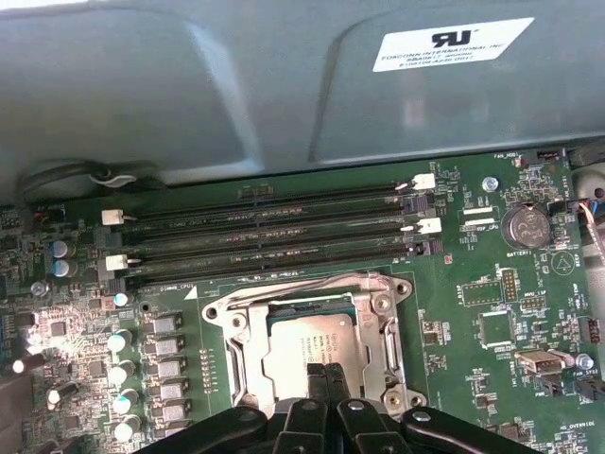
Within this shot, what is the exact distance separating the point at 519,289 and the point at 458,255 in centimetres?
3.6

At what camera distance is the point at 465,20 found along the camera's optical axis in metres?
0.072

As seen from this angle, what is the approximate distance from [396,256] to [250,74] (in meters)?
0.123

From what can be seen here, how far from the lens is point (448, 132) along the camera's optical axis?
0.154 metres

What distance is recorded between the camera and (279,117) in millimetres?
114

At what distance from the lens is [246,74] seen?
0.087 metres

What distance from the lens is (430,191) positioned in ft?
0.593

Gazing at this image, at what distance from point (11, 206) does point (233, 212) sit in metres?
0.110

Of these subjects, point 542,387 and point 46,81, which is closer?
point 46,81

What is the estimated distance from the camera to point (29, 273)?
7.11 inches

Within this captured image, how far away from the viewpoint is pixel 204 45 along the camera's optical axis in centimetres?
7.4

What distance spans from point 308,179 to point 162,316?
0.097m

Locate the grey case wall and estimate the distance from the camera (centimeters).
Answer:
(236, 84), 9.2 centimeters

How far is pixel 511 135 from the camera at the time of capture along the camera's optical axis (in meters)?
0.171

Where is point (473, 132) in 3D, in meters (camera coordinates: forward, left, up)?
(0.158, -0.073, 0.042)

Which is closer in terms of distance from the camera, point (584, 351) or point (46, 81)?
point (46, 81)

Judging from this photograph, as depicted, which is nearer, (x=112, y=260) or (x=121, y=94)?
(x=121, y=94)

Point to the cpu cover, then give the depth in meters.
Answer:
(242, 332), 0.177 meters

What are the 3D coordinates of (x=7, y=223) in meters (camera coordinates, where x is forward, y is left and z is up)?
(0.182, 0.145, 0.004)
